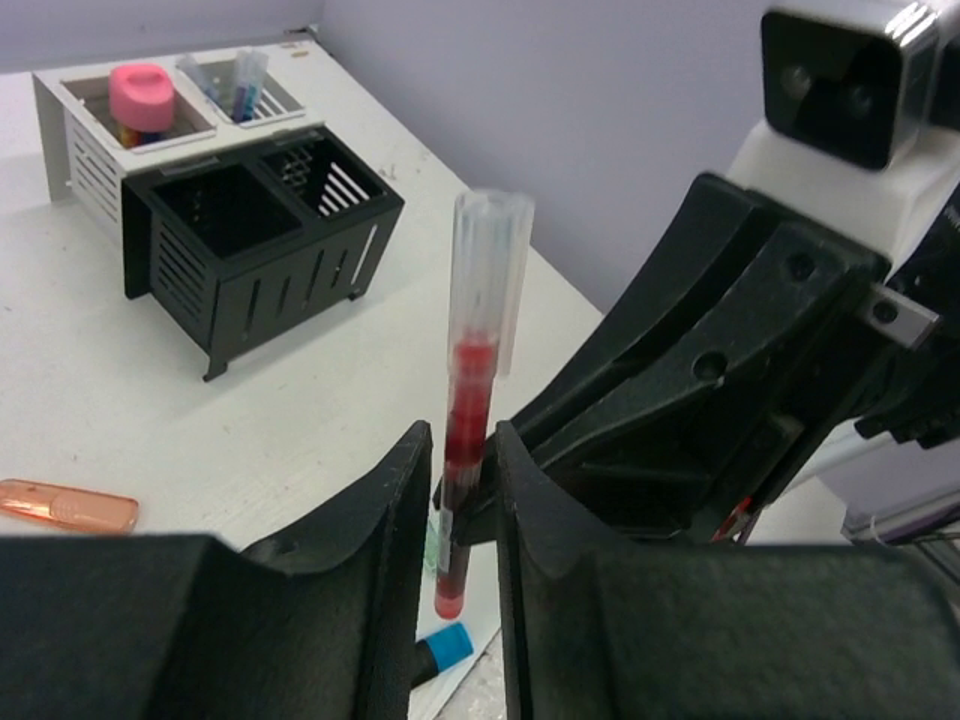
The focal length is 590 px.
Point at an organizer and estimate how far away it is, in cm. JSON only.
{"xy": [294, 221], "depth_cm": 45.0}
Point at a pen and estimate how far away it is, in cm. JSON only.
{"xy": [491, 221], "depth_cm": 10.5}
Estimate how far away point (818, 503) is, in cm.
72.0
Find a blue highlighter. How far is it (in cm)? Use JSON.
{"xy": [447, 645], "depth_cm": 43.0}
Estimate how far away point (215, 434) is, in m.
0.46
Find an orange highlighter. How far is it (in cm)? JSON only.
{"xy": [84, 510], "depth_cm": 38.1}
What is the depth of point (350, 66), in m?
0.88
